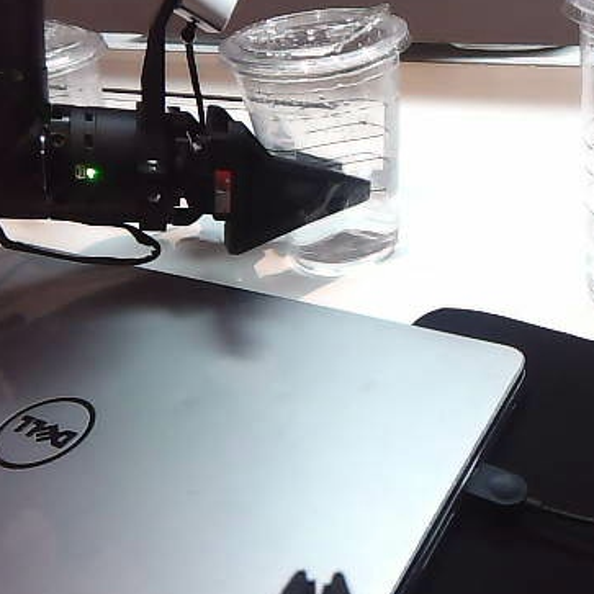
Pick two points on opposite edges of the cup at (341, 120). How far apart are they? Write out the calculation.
True span ~ 13.8 cm
Edge pixels: (304, 12), (387, 255)
Apparent span = sqrt((387 - 304)**2 + (255 - 12)**2) = 257 px
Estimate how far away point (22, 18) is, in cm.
30.4
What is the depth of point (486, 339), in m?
0.35
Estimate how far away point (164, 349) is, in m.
0.33
